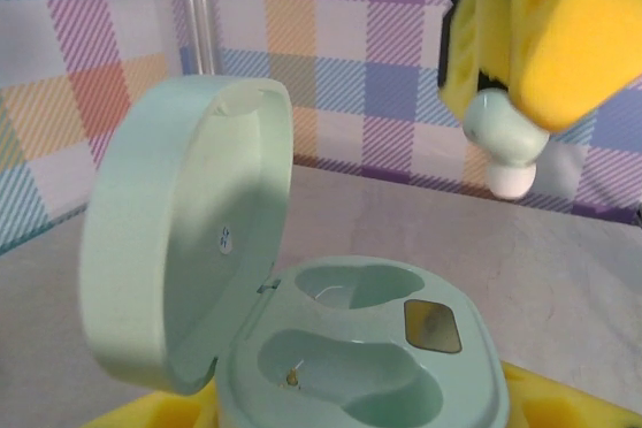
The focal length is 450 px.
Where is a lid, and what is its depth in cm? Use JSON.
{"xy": [184, 224], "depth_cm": 6.7}
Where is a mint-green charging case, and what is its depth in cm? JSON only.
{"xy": [356, 368], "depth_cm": 6.5}
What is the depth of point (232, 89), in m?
0.063
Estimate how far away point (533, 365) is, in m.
0.388
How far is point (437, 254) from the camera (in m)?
0.535
